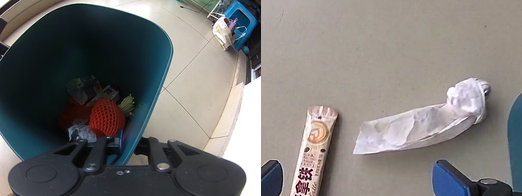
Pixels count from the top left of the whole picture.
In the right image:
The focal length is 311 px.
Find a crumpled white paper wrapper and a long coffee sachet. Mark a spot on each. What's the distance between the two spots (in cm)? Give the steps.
Crumpled white paper wrapper: pixel (423, 124), depth ≈ 27.7 cm
Long coffee sachet: pixel (311, 180), depth ≈ 27.0 cm
Gap across the image ≈ 11.4 cm
Depth gap = 27.7 - 27.0 = 0.7 cm
Total distance = √(gap across the image² + depth gap²) = √(11.4² + 0.7²) = 11.4 cm
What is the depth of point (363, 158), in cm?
28.7
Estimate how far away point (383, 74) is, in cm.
31.6
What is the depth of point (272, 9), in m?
0.33
